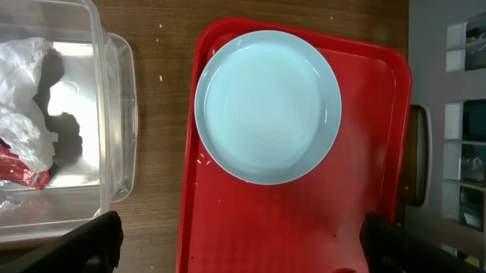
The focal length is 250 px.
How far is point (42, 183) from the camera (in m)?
0.259
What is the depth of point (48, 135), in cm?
24.6
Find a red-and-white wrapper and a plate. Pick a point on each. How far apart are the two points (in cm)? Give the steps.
Red-and-white wrapper: at (18, 171), depth ≈ 24.9 cm
Plate: at (267, 106), depth ≈ 31.6 cm
Gap across the image ≈ 27.1 cm
Depth gap = 31.6 - 24.9 = 6.7 cm
Total distance = sqrt(gap across the image^2 + depth gap^2) = sqrt(27.1^2 + 6.7^2) = 27.9 cm
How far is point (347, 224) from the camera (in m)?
0.356
